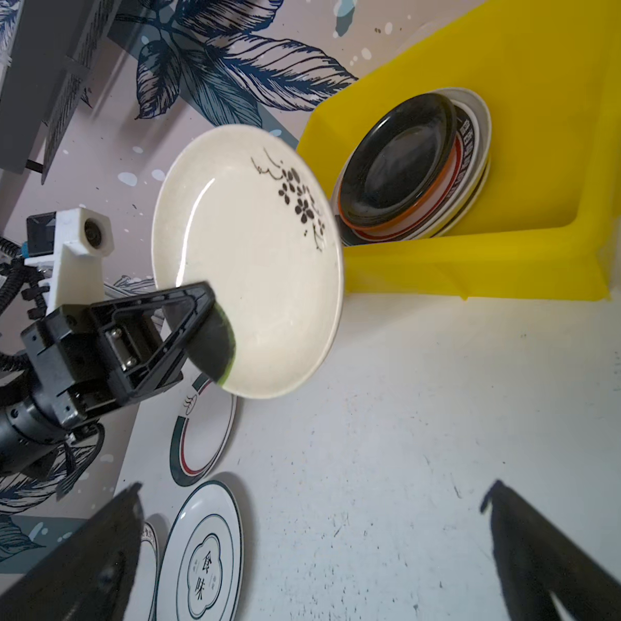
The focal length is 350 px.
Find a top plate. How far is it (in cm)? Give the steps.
Position in the image: (244, 229)
Endpoints: (187, 146), (316, 368)
Size in pixels = √((316 - 187)² + (368 - 146)²) = 257 px
True size ≈ 14.5 cm
Depth = focal length × true size / size in pixels = 350 × 14.5 / 257 = 19.7 cm
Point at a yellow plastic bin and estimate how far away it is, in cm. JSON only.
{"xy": [555, 61], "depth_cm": 32.1}
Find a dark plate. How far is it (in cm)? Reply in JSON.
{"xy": [396, 162], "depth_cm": 39.7}
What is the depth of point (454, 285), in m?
0.296
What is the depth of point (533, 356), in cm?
26.2
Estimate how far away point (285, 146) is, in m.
0.172
